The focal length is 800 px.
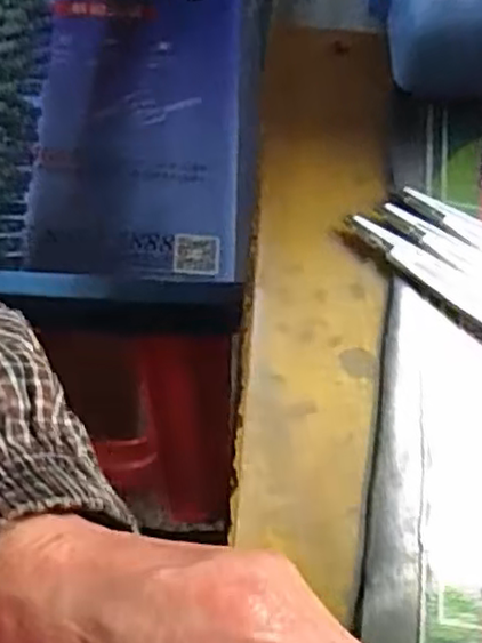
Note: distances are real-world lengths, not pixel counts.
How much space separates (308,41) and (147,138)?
0.208m

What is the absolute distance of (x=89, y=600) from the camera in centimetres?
18.4

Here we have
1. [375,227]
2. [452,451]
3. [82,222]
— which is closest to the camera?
[452,451]

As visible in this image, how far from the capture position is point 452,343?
32.9cm

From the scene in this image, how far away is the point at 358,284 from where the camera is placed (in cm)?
33.6

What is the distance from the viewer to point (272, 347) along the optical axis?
319mm

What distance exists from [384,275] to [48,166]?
0.303 m

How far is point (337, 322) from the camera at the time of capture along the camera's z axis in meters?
0.327

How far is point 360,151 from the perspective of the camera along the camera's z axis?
0.362m

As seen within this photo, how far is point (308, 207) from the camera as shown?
0.346 metres

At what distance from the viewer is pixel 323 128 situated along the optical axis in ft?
1.231

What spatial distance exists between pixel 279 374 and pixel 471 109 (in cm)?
16.2

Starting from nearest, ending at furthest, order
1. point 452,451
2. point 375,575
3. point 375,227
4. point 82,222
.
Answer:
point 375,575, point 452,451, point 375,227, point 82,222

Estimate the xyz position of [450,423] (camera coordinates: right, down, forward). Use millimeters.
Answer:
(80, 40, 307)

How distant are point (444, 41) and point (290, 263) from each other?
0.109m

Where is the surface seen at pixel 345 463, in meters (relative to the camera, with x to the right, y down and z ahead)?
(0.039, 0.054, 0.298)

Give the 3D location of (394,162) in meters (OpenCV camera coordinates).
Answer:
(0.065, -0.066, 0.357)

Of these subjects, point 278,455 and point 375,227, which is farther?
point 375,227

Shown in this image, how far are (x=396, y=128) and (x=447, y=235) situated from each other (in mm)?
59

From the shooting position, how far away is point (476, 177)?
1.211 feet

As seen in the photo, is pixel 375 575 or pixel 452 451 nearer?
pixel 375 575

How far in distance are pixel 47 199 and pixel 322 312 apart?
28.5 centimetres
